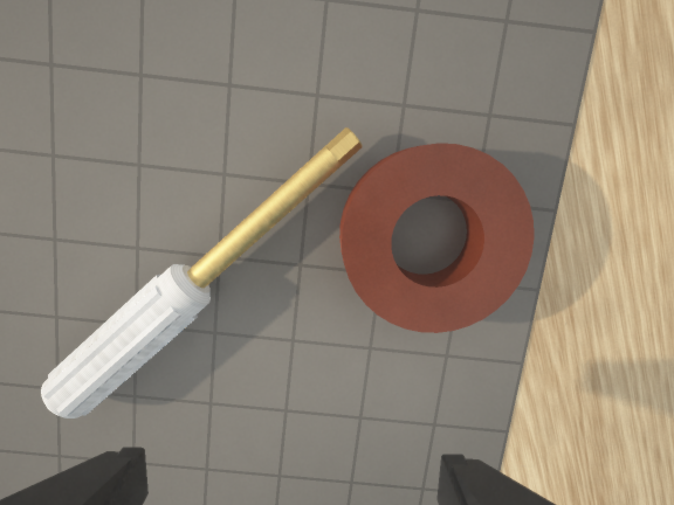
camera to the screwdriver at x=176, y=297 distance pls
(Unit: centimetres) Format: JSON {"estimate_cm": 15.1}
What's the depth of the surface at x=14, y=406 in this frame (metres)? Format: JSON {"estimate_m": 0.179}
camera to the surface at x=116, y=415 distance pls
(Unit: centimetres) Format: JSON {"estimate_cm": 18.1}
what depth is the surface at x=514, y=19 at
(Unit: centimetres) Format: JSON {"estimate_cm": 15.6}
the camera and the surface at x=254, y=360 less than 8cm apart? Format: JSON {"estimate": false}
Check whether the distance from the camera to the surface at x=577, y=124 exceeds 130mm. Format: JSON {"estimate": true}
